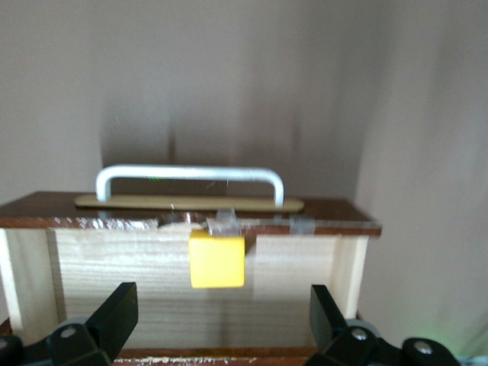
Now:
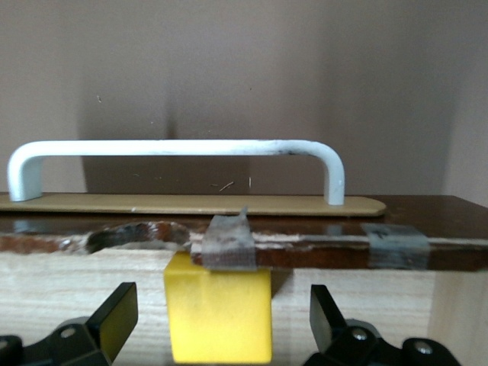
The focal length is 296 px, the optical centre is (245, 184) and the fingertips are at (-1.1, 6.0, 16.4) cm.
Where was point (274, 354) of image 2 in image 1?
[244, 284]
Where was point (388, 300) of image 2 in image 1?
[309, 257]
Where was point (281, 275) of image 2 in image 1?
[250, 243]
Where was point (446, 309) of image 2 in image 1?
[338, 260]
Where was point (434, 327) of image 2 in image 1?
[333, 271]
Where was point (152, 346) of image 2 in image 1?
[168, 288]
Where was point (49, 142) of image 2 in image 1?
[121, 167]
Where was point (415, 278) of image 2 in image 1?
[324, 244]
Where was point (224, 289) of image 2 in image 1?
[220, 247]
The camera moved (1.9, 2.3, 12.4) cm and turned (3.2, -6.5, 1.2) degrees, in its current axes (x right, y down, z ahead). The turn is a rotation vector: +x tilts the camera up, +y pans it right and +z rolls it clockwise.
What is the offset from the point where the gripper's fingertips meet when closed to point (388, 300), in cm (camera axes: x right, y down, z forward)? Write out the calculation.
In image 1: (309, 257)
Lens distortion: small
With the camera's turn undone = (309, 257) rotated by (-3.2, 6.5, -1.2) degrees = (348, 276)
Disparity in x = 348 - 388 = -40 px
Pixels from centre = 348 - 245 = 103 px
Depth = (focal length × move right - pixels from centre × move ahead) / disparity = (296 × 1.9 - 103 × 12.4) / (-40) = (562.4 - 1277.2) / (-40) = -714.8 / (-40) = 17.9 cm
Right of the camera = (x - centre x) × depth / focal length = (388 - 245) × 17.9 / 296 = 8.6 cm
Down from the camera = (y - centre y) × depth / focal length = (300 - 184) × 17.9 / 296 = 7.0 cm
From the fingertips = (right, down, depth) - fingertips = (8.6, 7.0, 17.9) - (-1.1, 6.0, 16.4) = (9.7, 1.0, 1.5) cm
Between the fingers? no
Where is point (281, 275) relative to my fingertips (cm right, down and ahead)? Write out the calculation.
In image 1: (250, 243)
Lens distortion: small, but the point shifts too little to triangulate reliably
Depth by eye ≈ 18.0 cm
Right of the camera = (x - centre x) × depth / focal length = (281 - 245) × 18.0 / 296 = 2.2 cm
Down from the camera = (y - centre y) × depth / focal length = (275 - 184) × 18.0 / 296 = 5.5 cm
From the fingertips = (right, down, depth) - fingertips = (2.2, 5.5, 18.0) - (-1.1, 6.0, 16.4) = (3.3, -0.5, 1.6) cm
Between the fingers? no
